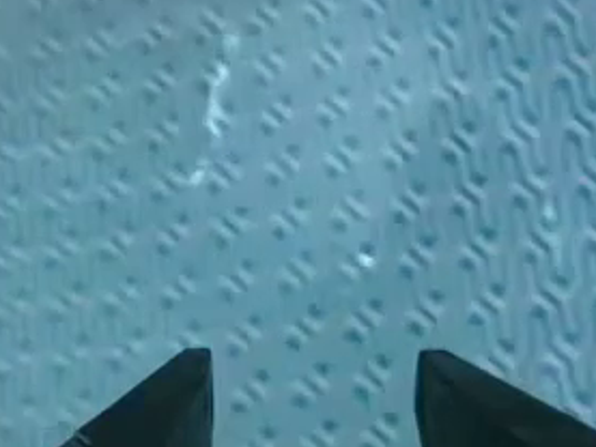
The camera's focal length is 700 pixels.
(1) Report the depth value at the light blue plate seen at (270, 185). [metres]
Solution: Somewhere near 0.162m.
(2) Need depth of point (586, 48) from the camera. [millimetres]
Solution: That's 156mm.
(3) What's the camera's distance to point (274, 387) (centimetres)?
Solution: I'd say 15.3cm.
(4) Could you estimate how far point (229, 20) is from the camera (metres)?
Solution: 0.168m, roughly.
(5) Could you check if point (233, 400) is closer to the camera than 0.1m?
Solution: no
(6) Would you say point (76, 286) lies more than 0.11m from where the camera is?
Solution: yes
